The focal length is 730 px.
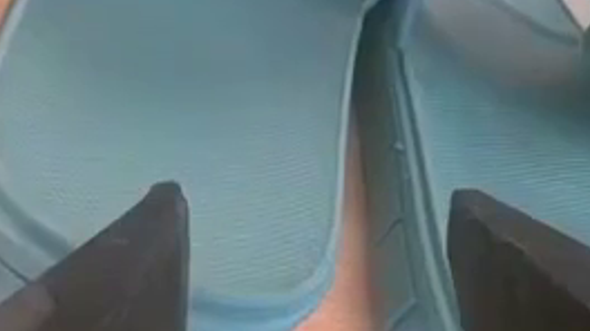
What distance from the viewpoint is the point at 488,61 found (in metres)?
0.24

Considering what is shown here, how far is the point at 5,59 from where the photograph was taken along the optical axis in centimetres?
14.7

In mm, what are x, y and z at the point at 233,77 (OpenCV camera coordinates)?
(-16, -22, 182)

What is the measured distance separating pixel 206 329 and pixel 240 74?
7.4 centimetres

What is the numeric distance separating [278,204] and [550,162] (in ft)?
0.33

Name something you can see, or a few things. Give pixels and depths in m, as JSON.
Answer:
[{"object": "green slides", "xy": [204, 54], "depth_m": 0.182}]

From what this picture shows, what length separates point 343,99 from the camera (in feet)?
0.63

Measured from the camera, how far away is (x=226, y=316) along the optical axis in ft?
0.43

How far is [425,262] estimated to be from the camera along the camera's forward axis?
16.8 cm

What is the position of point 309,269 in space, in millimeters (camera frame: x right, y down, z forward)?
(3, 21, 150)

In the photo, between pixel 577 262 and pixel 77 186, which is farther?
pixel 77 186

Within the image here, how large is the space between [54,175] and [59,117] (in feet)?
0.05

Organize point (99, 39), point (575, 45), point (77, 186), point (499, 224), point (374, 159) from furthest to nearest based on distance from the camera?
point (575, 45) → point (374, 159) → point (99, 39) → point (77, 186) → point (499, 224)

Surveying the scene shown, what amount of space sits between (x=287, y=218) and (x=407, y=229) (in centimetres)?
3.5

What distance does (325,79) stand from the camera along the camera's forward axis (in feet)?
0.64

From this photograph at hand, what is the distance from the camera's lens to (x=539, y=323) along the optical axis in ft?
0.29

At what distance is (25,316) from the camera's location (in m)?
0.07

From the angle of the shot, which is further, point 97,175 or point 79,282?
point 97,175
